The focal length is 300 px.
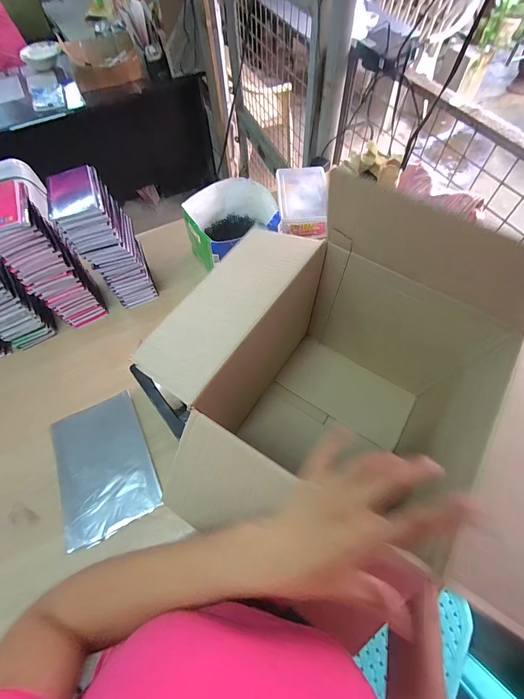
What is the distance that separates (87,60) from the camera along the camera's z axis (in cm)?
183.2

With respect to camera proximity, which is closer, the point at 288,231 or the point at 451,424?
the point at 451,424

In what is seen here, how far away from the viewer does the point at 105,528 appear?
1.858 feet

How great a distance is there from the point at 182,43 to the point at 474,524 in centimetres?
258.7

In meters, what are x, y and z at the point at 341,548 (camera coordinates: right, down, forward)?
(0.061, 0.153, 0.228)

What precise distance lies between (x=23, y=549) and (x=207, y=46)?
8.049 feet

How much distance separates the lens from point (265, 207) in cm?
88.0

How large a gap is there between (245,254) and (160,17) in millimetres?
2216

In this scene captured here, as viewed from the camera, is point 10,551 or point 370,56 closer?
point 10,551

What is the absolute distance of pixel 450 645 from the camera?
68.8cm

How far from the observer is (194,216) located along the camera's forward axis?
2.834ft

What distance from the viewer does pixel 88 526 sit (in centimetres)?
57.3

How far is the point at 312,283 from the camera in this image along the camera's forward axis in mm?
519

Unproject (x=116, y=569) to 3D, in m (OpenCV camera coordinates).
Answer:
(-0.143, 0.216, 0.290)

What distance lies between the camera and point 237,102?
6.187ft

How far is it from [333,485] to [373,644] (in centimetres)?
29.7

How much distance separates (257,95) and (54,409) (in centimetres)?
181.5

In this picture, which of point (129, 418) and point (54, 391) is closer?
point (129, 418)

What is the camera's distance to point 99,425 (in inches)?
26.25

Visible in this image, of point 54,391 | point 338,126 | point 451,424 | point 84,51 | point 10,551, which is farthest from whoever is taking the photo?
point 84,51

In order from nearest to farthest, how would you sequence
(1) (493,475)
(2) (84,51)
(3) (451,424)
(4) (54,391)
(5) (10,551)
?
1. (1) (493,475)
2. (3) (451,424)
3. (5) (10,551)
4. (4) (54,391)
5. (2) (84,51)

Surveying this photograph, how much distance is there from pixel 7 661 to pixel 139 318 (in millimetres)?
694

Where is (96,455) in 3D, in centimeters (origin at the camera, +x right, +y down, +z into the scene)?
(-35.6, 22.8, 63.8)
